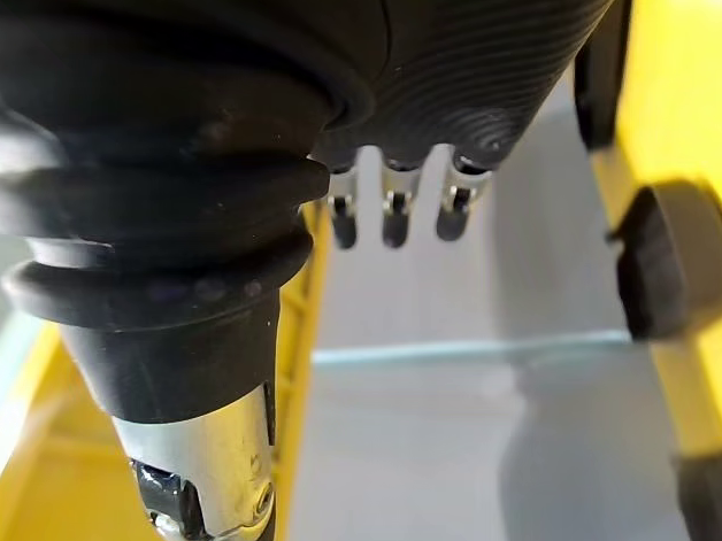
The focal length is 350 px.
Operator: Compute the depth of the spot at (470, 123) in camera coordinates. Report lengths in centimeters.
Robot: Its depth is about 9.3 centimeters.
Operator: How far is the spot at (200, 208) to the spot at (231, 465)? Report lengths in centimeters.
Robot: It comes to 6.7 centimeters.
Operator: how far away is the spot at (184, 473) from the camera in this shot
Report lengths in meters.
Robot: Estimated at 0.080 meters.
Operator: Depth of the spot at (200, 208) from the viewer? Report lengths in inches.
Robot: 2.0 inches or so.
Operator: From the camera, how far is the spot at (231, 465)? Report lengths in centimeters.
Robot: About 8.3 centimeters from the camera.
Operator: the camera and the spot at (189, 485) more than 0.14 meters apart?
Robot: no
